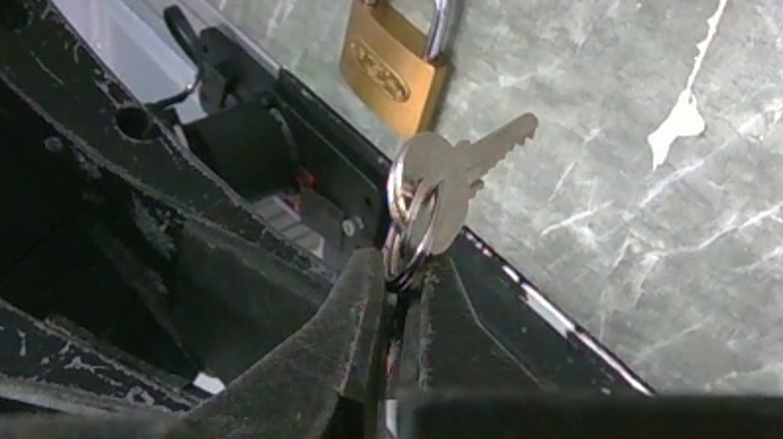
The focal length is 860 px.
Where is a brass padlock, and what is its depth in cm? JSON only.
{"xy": [396, 65], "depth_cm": 43.2}
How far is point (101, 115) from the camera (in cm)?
16.8
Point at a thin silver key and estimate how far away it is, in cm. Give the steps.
Position in the image: (443, 168)
Edge pixels: (417, 134), (480, 181)
Size in the image = √((480 - 417)² + (181 - 134)²) = 79 px
Real size ≈ 1.4 cm
Depth = focal length · real size / size in the image = 860 · 1.4 / 79 = 15.2 cm
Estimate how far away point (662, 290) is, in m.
0.370
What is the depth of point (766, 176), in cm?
31.5
